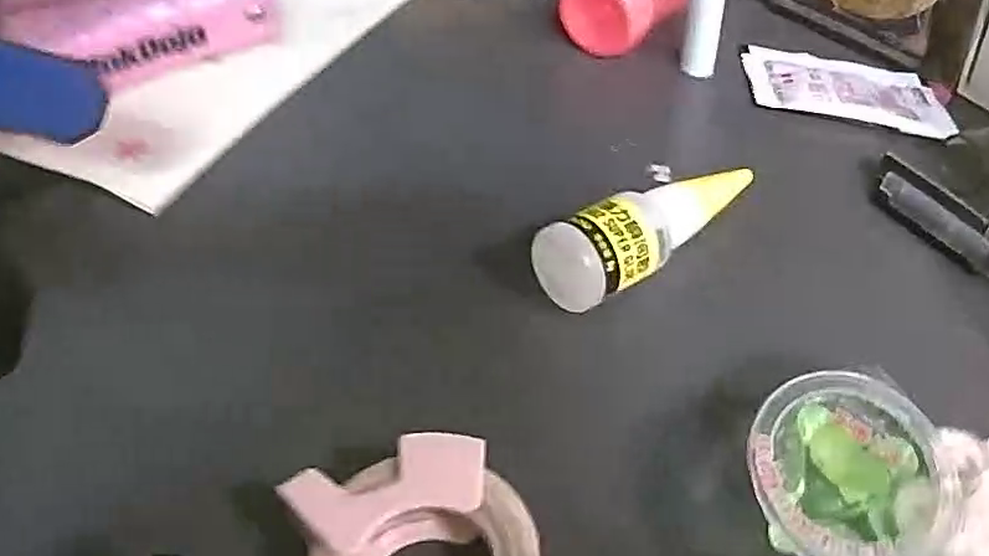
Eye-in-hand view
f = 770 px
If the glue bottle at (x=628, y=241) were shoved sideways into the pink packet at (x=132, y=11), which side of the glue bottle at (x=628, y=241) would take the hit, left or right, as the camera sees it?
left
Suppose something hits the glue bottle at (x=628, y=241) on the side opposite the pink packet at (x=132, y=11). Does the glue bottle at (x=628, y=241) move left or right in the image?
left
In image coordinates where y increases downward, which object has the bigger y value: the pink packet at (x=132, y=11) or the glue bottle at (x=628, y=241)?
the glue bottle
